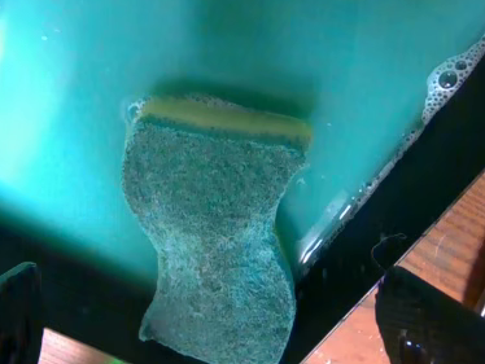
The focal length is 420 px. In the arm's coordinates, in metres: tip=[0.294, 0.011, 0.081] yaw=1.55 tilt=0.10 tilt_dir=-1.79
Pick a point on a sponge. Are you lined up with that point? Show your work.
Sponge: at (214, 156)
Going straight down, the gripper lands at: (225, 160)
Gap right in the picture ≈ -0.004 m
Gap up in the picture ≈ 0.001 m
Picture right, in the arm's axes = (cos(yaw), sin(yaw)) = (cos(1.55), sin(1.55)) = (0.021, 1.000)
Picture up, in the arm's axes = (-sin(yaw), cos(yaw)) = (-1.000, 0.021)
Move = gap right * picture right + gap up * picture up = -0.004 * (0.021, 1.000) + 0.001 * (-1.000, 0.021) = (-0.001, -0.004) m
Target = tip + move = (0.294, 0.011) + (-0.001, -0.004) = (0.293, 0.007) m
Distance to move = sqrt((-0.001)^2 + (-0.004)^2) = 0.004 m
Lined up (within 0.02 m)? 0.004 < 0.02, so yes
